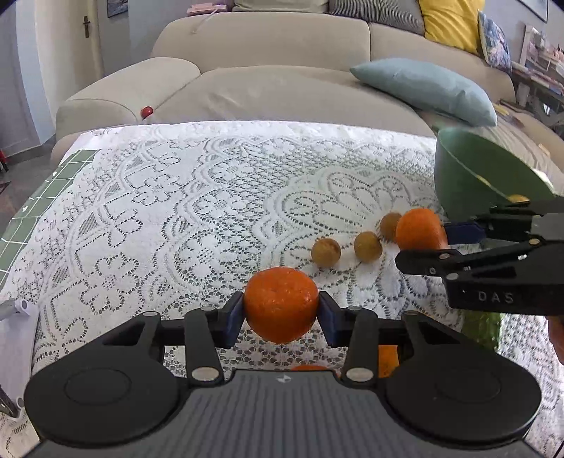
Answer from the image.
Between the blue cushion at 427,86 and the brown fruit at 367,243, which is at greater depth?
Of the two, the blue cushion at 427,86 and the brown fruit at 367,243, the farther is the blue cushion.
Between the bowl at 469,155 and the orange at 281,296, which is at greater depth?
Of the two, the bowl at 469,155 and the orange at 281,296, the farther is the bowl.
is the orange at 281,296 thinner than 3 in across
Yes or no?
Yes.
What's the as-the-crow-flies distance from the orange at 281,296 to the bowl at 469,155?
The orange at 281,296 and the bowl at 469,155 are 36.7 cm apart.
